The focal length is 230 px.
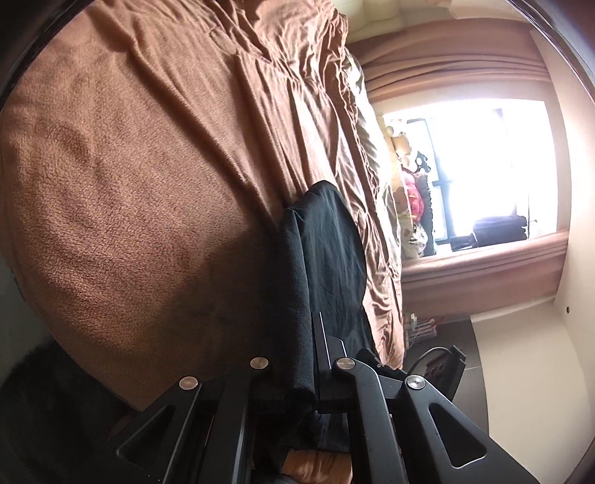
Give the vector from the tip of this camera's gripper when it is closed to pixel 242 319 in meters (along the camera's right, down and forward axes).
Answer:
(-0.041, 0.009, 0.028)

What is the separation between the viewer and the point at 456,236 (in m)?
2.22

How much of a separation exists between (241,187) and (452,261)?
185.1 cm

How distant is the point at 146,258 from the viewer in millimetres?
99

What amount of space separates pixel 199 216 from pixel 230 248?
0.03 metres

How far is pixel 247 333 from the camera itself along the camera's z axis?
0.525ft

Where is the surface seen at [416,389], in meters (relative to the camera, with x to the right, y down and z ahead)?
(0.040, 0.044, 0.061)

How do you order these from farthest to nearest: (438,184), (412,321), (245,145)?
(438,184) > (412,321) > (245,145)

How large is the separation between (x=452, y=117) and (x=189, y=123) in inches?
109.15

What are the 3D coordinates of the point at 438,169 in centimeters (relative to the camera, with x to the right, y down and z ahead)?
(154.6, -98.3, 206.3)

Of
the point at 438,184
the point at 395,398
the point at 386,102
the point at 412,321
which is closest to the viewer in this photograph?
the point at 395,398

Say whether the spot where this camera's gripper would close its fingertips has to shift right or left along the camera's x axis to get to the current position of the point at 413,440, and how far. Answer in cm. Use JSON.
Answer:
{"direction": "right", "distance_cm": 3.4}

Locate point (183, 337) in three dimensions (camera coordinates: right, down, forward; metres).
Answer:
(-0.065, 0.044, 0.112)

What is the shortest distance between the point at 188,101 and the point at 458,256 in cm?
195.9

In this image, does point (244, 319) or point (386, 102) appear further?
point (386, 102)

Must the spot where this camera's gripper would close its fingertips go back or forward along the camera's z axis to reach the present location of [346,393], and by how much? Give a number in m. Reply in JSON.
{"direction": "back", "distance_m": 0.062}

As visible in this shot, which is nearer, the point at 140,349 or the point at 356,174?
the point at 140,349

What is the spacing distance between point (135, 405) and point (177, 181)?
0.428 ft

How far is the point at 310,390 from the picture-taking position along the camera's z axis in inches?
2.81

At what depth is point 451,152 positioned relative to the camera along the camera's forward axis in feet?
6.27

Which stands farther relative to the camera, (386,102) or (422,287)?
(422,287)

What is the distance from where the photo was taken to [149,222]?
10.2 cm

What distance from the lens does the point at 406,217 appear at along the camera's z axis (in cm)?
163.9

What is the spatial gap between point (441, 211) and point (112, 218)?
9.365ft

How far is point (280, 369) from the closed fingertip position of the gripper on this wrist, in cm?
5.0

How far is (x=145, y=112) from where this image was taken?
9.7 centimetres

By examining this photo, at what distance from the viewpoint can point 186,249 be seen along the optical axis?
124mm
